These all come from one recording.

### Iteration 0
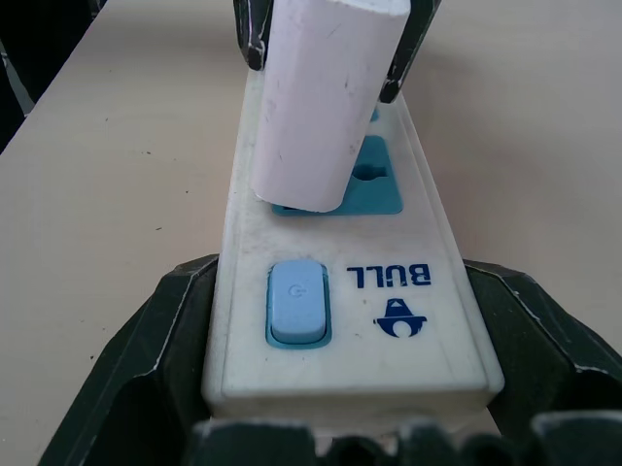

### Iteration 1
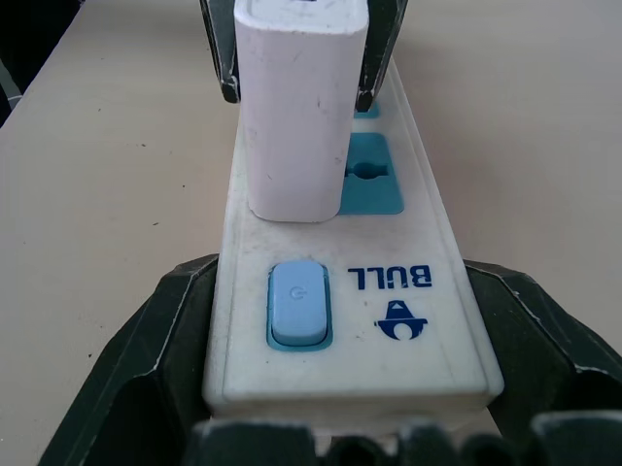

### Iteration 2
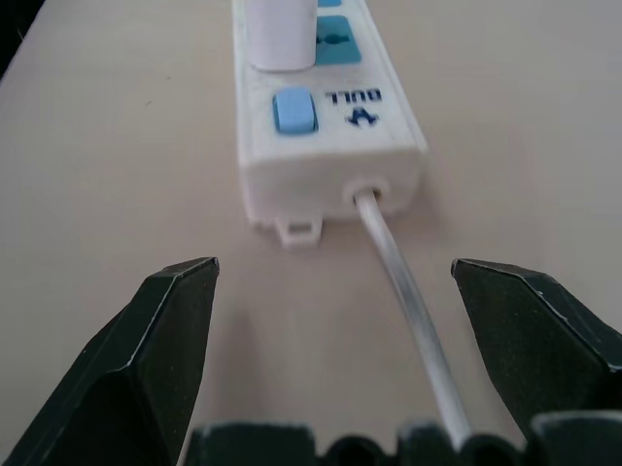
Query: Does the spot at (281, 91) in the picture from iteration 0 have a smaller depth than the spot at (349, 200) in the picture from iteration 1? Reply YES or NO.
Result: YES
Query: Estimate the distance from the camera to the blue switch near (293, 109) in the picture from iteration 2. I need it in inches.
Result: 4.8 inches
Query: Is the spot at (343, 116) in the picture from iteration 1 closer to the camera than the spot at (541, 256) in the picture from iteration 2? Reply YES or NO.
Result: YES
